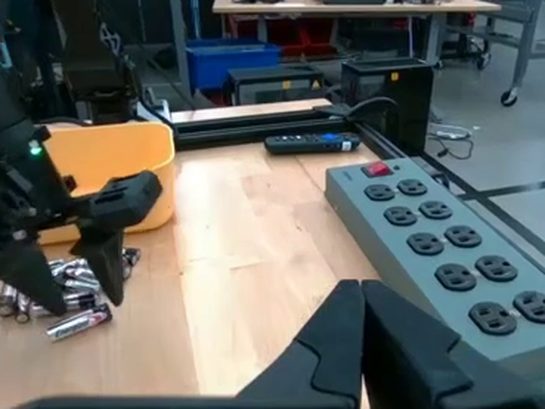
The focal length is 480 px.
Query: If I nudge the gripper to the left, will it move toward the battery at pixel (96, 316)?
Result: yes
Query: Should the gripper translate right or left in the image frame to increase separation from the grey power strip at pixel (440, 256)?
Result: left
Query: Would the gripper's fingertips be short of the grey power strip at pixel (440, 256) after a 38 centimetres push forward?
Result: no
